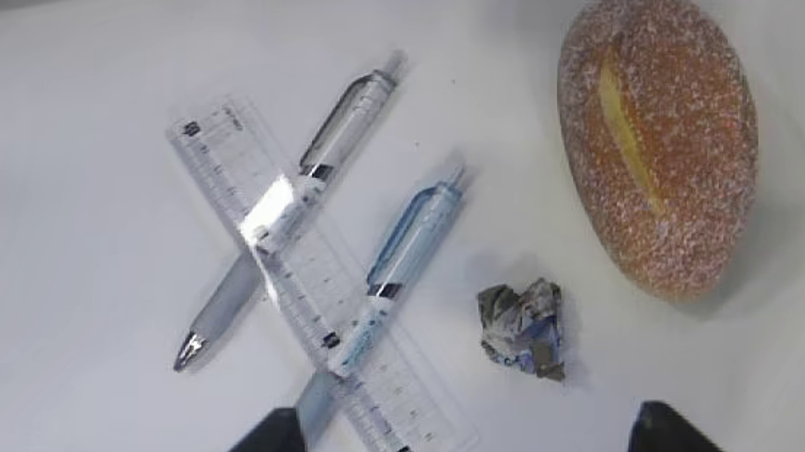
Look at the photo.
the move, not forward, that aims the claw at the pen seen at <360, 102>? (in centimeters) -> left by 3.7 cm / up by 1.8 cm
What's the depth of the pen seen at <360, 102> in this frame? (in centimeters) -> about 28.5 cm
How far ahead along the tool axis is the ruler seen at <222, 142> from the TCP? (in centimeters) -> about 18.5 cm
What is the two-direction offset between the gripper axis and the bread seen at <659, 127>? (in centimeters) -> right by 6.5 cm / up by 2.2 cm
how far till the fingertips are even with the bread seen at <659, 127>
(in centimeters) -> about 12.6 cm
